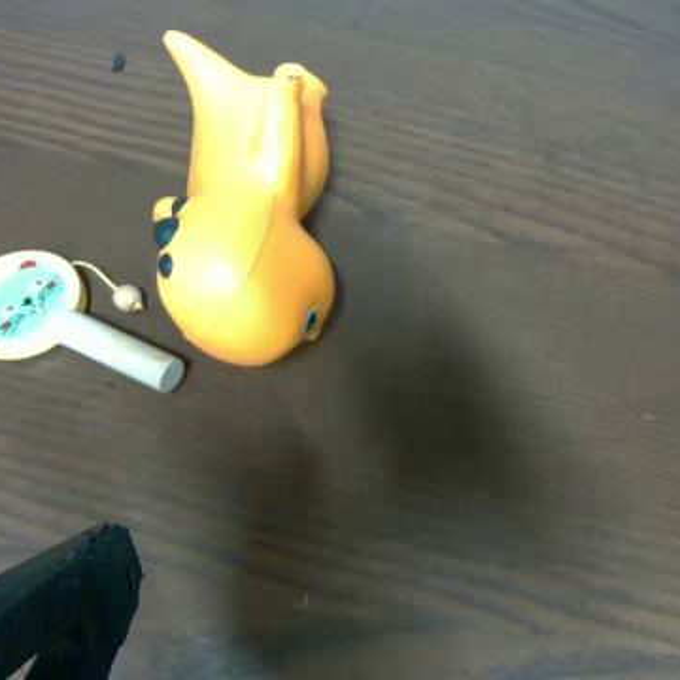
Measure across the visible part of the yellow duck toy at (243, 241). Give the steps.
True size ≈ 12.3 cm
Edge pixels: (236, 68), (248, 364)
Size in pixels = sqrt((248 - 236)^2 + (364 - 68)^2) = 296 px
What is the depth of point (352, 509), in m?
0.24
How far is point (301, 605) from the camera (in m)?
0.23
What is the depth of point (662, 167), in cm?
36.0
